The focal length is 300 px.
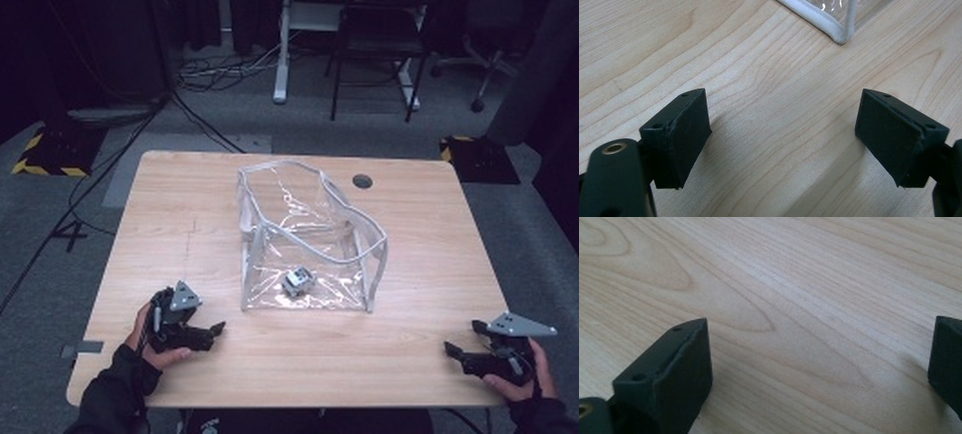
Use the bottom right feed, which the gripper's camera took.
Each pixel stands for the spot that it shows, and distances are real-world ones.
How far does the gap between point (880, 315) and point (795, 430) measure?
0.178 ft

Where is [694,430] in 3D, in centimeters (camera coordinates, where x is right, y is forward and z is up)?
(-2.4, 9.9, -3.4)

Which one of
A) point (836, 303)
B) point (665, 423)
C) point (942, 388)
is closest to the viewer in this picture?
point (665, 423)

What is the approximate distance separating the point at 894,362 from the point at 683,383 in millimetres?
72

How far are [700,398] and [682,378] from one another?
13 millimetres

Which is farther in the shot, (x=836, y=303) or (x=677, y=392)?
(x=836, y=303)

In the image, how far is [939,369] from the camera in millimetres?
81

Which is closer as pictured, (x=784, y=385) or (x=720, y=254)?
(x=784, y=385)

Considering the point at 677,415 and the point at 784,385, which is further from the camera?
the point at 784,385

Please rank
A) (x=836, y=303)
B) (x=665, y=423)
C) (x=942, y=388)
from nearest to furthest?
(x=665, y=423) < (x=942, y=388) < (x=836, y=303)

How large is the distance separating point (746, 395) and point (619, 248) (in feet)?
0.301

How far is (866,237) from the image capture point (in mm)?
131

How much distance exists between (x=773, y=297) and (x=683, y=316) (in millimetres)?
36

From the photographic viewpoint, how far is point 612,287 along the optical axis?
5.08 inches

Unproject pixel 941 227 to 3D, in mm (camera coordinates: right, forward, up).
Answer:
(81, 132, 47)

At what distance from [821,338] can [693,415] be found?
0.177ft

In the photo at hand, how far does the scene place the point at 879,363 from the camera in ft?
0.341

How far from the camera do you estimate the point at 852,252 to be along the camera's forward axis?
128 mm

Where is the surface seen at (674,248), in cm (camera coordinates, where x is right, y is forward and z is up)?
(-4.3, 13.7, 3.5)

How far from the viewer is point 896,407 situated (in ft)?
0.318

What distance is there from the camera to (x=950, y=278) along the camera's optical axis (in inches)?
4.65

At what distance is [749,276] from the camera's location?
0.126 meters

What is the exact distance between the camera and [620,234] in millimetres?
143
